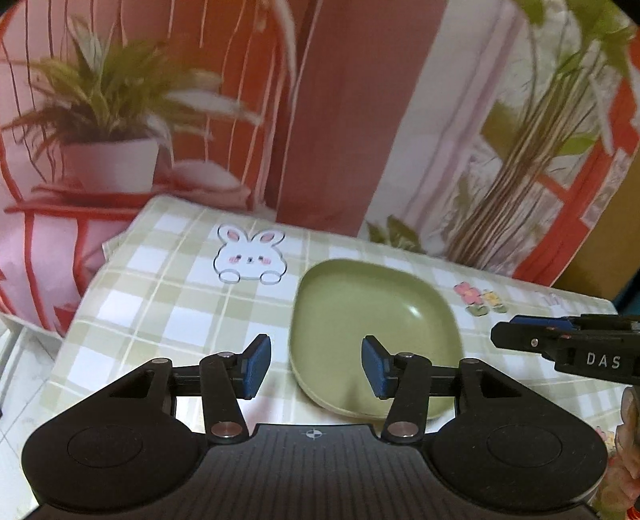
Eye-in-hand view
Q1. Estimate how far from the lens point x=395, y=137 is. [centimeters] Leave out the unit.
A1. 29.0

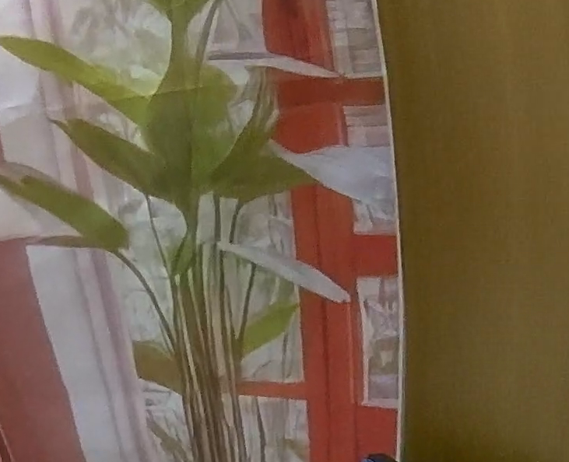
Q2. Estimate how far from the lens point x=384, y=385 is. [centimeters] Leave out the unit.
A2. 62.1

